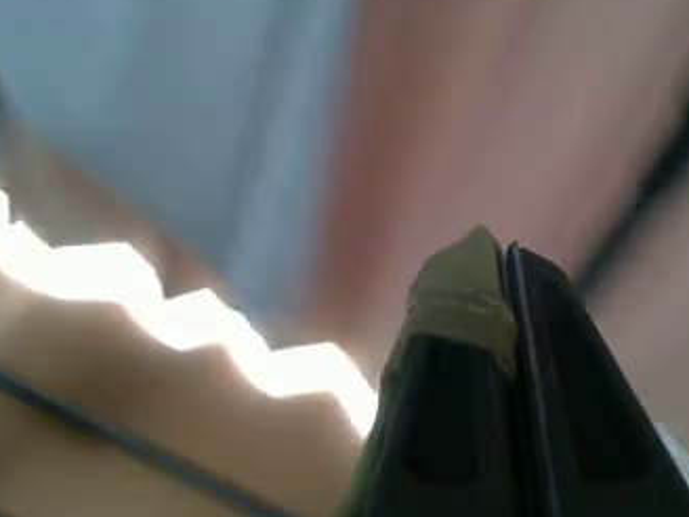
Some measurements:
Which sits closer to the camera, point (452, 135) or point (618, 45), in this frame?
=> Point (618, 45)
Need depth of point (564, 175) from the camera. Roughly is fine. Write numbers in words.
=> Sixty-nine centimetres
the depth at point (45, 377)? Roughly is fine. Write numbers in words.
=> Ninety-one centimetres
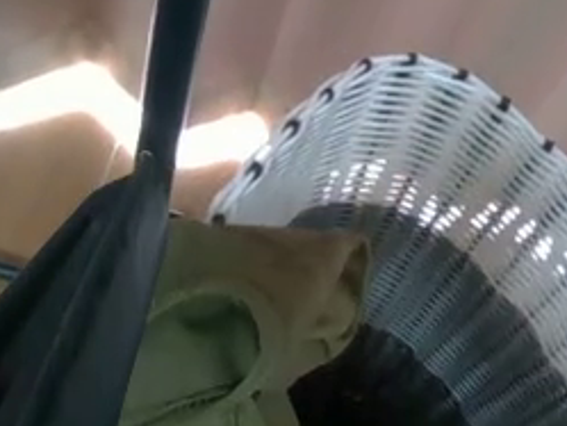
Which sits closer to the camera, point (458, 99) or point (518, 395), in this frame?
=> Point (458, 99)
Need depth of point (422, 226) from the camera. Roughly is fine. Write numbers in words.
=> Fifty-three centimetres
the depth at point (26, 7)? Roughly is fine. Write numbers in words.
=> Eighty centimetres
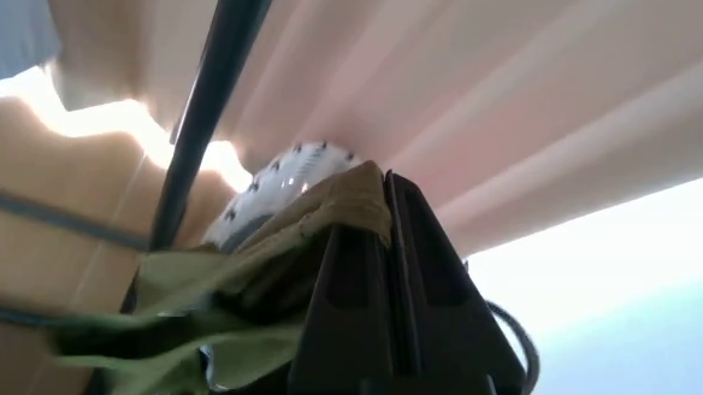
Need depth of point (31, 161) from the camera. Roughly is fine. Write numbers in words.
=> Sixty-four centimetres
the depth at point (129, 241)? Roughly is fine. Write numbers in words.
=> Sixty-eight centimetres
